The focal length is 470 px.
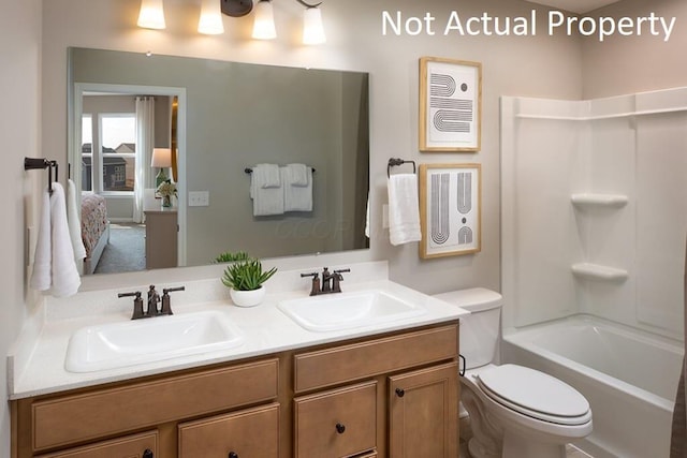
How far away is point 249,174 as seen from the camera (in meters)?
2.16

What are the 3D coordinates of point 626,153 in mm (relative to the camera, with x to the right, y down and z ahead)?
(1735, -461, 2873)

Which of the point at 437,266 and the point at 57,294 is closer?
the point at 57,294

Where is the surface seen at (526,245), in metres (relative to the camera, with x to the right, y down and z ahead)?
(1.15, 0.10, 2.93)

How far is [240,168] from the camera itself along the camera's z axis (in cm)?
213

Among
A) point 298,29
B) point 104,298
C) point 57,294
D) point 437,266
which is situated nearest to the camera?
point 57,294

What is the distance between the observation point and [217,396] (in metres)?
1.46

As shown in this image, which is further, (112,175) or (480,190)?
(480,190)

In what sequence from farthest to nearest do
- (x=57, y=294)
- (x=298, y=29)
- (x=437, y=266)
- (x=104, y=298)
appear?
(x=437, y=266), (x=298, y=29), (x=104, y=298), (x=57, y=294)

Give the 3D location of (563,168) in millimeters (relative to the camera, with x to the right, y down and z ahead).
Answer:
(1426, -390, 3043)

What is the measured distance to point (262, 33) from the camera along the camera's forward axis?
207 centimetres

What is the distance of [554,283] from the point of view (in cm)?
306

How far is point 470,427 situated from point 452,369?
2.84 ft

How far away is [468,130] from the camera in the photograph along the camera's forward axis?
2662 millimetres

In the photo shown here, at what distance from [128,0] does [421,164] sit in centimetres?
154

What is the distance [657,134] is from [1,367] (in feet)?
10.5

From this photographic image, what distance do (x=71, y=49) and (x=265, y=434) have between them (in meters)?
1.57

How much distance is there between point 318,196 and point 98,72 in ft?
3.50

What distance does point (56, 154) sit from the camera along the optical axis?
176 cm

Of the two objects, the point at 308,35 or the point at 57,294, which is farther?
the point at 308,35

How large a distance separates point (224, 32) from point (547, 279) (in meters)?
2.40

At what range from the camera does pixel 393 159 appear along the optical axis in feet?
7.98

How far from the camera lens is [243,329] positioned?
170cm
